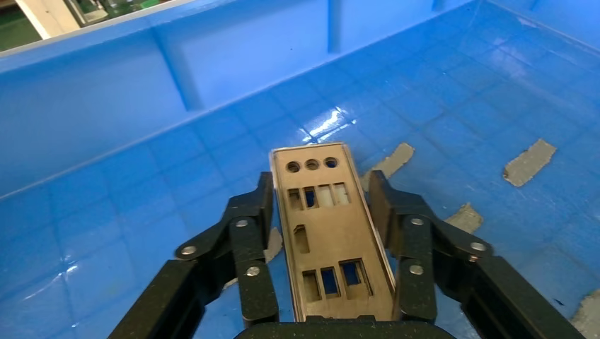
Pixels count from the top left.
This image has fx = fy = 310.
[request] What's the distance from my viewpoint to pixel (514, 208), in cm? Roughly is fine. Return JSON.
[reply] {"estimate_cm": 19}
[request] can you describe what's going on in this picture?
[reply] a black two-fingered gripper has a flat, tan metallic-looking part between its fingers. below it is a big blue plastic bin with a few greyish patches scattered across the bottom.
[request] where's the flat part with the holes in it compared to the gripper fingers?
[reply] between the two fingers
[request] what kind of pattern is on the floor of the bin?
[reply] it has a grid of lines that makes it look like square tiles.
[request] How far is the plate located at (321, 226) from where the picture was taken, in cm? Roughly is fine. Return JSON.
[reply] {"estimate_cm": 17}
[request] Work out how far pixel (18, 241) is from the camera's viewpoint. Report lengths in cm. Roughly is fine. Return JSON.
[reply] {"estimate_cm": 19}
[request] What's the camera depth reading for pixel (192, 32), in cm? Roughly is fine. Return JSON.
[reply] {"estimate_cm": 20}
